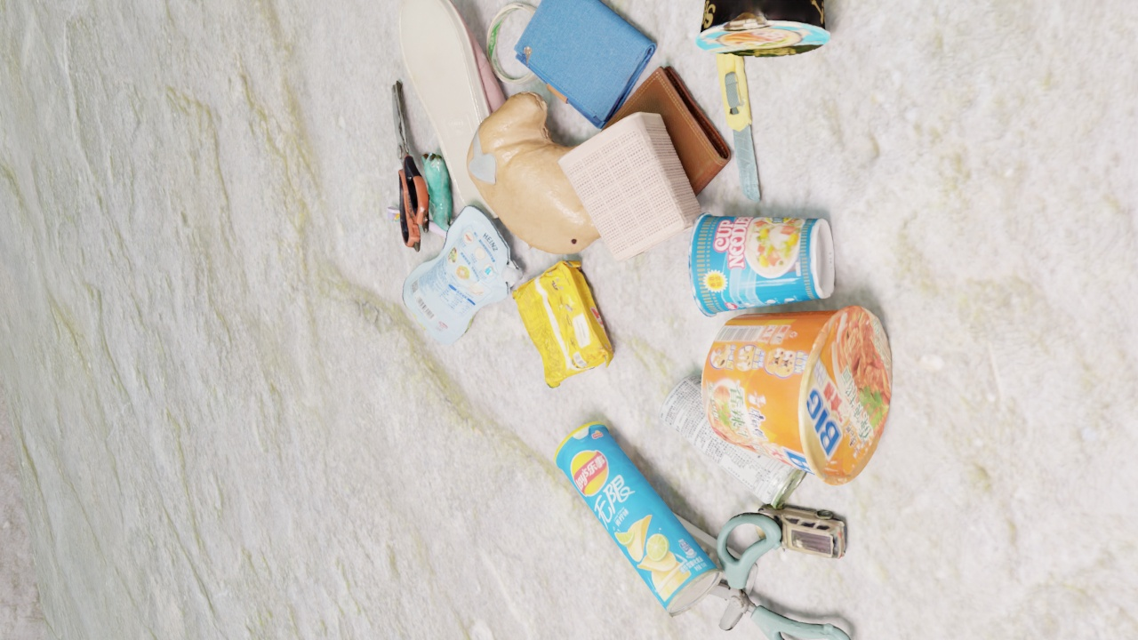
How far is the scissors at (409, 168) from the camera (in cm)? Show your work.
Opposite edges: (402, 84), (411, 248)
True span parallel to the image plane ≈ 20.5 cm
Apparent span = sqrt((411 - 402)^2 + (248 - 84)^2) = 164 px
Focal length ≈ 820 px
Depth = focal length * true span / apparent span = 820 * 20.5 / 164 = 102.5 cm
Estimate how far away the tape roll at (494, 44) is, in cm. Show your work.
Opposite edges: (516, 0), (516, 84)
True span parallel to the image plane ≈ 9.4 cm
Apparent span = 84 - 0 = 84 px
Depth = focal length * true span / apparent span = 820 * 9.4 / 84 = 91.8 cm
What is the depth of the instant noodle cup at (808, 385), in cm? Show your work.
Opposite edges: (701, 392), (891, 392)
True span parallel to the image plane ≈ 16.6 cm
Apparent span = 891 - 701 = 190 px
Depth = focal length * true span / apparent span = 820 * 16.6 / 190 = 71.6 cm
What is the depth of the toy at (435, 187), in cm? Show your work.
Opposite edges: (433, 152), (444, 230)
True span parallel to the image plane ≈ 9.7 cm
Apparent span = sqrt((444 - 433)^2 + (230 - 152)^2) = 79 px
Depth = focal length * true span / apparent span = 820 * 9.7 / 79 = 100.7 cm
